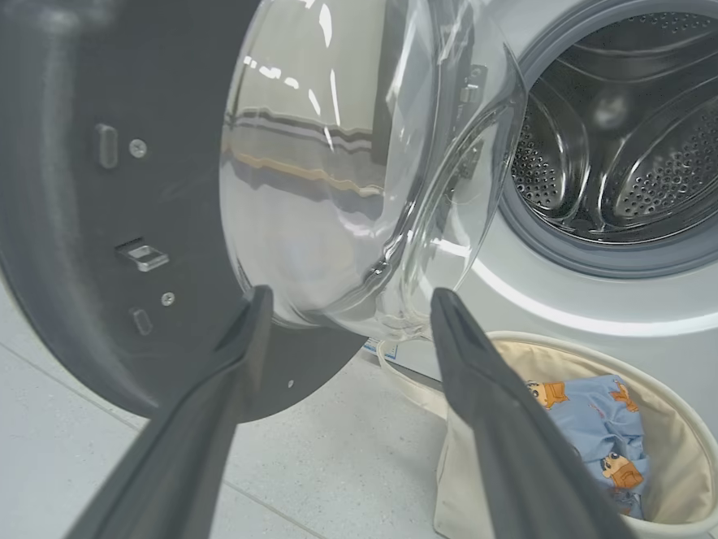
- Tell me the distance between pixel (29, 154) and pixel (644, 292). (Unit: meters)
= 0.631
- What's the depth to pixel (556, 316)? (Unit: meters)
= 0.580
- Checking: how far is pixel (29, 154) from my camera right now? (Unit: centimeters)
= 13.5
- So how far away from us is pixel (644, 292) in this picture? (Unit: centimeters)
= 52.0
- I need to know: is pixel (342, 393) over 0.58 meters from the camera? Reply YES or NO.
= YES
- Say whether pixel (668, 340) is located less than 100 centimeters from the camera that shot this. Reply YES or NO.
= YES
